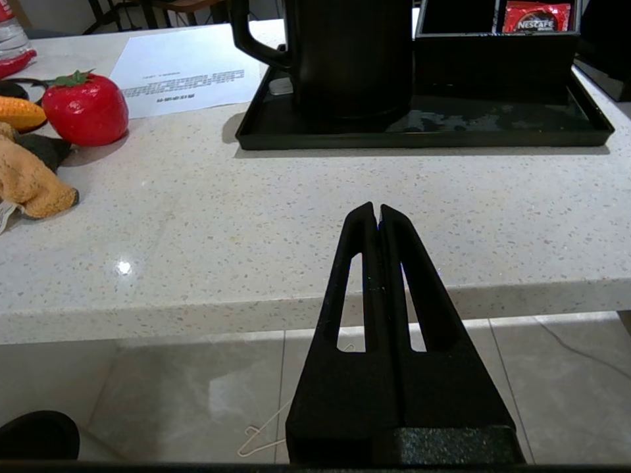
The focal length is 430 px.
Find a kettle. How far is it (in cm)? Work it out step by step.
Position in the image: (347, 57)
Opposite edges: (256, 59), (412, 59)
Size in pixels = 412 − 256 = 156 px
Real size ≈ 16.2 cm
Distance from the camera = focal length × real size ÷ size in pixels = 430 × 16.2 ÷ 156 = 44.7 cm
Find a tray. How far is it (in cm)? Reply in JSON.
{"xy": [458, 118], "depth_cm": 44.3}
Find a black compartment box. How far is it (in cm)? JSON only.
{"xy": [472, 56], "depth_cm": 45.6}
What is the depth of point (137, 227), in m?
0.359
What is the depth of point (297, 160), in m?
0.415
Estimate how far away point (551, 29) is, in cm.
45.6
